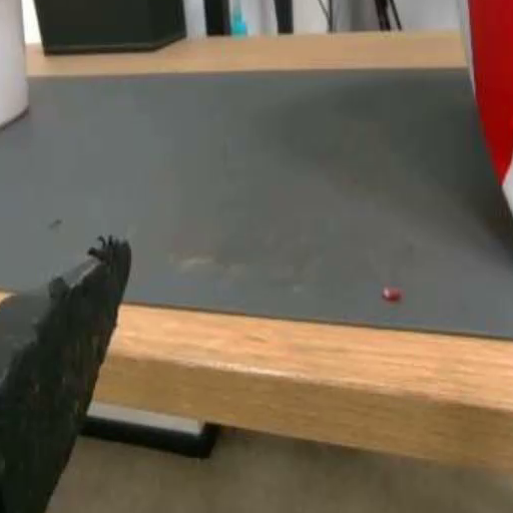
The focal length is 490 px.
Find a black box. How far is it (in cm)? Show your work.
Location: (104, 8)
Edge pixels: (37, 14), (182, 3)
Apparent size = sqrt((182 - 37)**2 + (14 - 3)**2) = 145 px
Physical size ~ 22.8 cm
Depth = focal length * physical size / apparent size = 490 * 22.8 / 145 = 77.0 cm
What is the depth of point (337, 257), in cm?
27.2
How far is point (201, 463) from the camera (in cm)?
123.2
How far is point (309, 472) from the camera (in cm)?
118.5
